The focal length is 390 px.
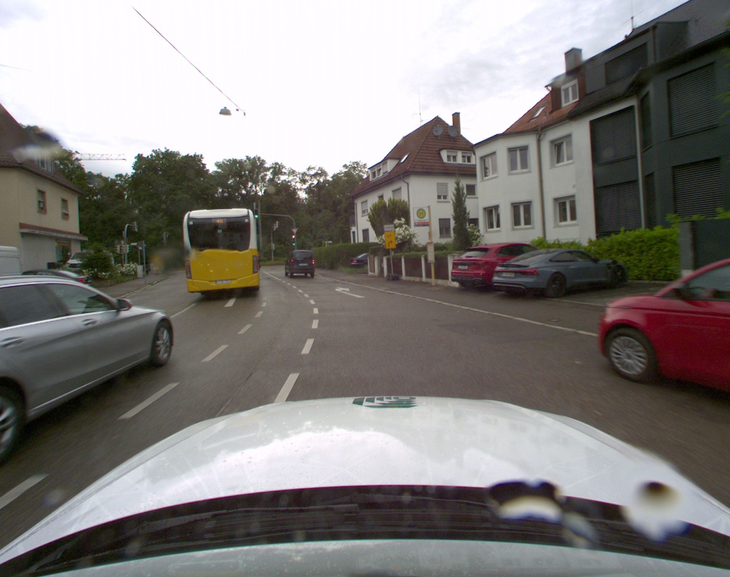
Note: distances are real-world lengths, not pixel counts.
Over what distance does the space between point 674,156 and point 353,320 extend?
13042mm

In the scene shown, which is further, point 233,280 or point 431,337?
point 233,280

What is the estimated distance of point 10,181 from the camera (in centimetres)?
2397

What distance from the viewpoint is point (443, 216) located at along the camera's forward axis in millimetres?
31119

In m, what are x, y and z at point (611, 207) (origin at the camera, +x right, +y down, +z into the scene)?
(11.23, -3.61, 16.81)

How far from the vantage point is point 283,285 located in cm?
1983

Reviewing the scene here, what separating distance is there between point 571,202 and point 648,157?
283 inches

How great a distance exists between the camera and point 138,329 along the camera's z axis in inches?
208

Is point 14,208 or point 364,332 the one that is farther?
point 14,208

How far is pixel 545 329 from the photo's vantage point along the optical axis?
24.3ft

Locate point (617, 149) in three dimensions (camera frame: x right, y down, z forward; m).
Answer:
(11.25, -6.06, 16.20)

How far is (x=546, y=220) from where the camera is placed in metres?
20.4

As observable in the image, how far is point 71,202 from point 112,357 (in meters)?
35.9

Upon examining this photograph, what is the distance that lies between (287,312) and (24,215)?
24755 millimetres

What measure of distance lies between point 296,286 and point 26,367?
15253 millimetres

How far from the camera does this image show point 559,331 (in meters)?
7.18

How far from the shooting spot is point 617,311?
15.3ft

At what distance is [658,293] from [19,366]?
6.20 m

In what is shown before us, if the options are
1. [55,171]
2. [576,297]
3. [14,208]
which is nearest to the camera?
[576,297]

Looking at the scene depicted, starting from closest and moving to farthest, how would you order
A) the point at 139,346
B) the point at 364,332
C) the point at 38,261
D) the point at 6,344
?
1. the point at 6,344
2. the point at 139,346
3. the point at 364,332
4. the point at 38,261

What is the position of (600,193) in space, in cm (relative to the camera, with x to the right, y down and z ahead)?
(1099, -433, 1715)

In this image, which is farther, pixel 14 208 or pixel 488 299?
pixel 14 208

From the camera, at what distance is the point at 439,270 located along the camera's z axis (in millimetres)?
16653
